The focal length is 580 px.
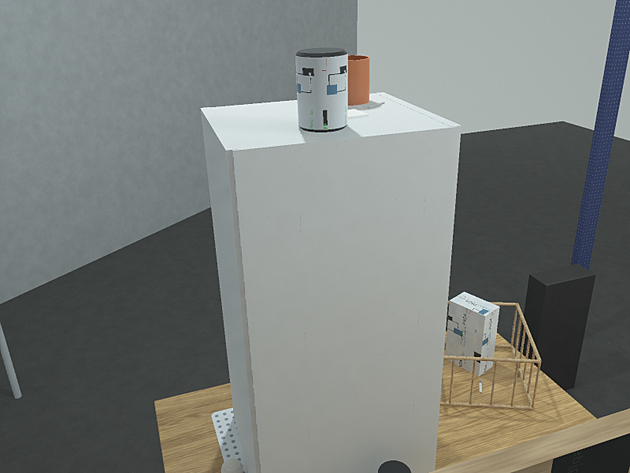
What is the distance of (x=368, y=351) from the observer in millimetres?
960

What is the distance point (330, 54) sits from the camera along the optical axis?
0.79 m

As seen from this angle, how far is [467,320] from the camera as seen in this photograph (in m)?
1.38

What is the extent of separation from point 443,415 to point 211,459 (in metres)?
0.51

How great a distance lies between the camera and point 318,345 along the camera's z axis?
3.037 ft

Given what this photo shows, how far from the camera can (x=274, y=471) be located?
1.00 meters

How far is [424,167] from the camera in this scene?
0.86 meters

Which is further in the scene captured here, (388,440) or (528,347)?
(528,347)

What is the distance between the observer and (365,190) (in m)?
0.84

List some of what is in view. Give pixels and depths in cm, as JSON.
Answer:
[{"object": "box", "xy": [472, 331], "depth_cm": 137.8}, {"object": "can", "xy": [322, 89], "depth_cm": 80.8}]

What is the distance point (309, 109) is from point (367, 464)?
65.3 cm

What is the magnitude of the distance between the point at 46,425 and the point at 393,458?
174.1cm

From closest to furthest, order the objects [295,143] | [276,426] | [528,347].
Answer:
[295,143] < [276,426] < [528,347]

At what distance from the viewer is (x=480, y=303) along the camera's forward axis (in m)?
1.38

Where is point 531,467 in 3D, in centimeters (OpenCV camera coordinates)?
(14.9, 15.8, 39.6)

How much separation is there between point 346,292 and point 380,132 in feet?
0.82

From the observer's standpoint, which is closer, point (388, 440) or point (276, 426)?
point (276, 426)

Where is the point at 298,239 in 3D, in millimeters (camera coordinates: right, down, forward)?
(-23, 4, 841)
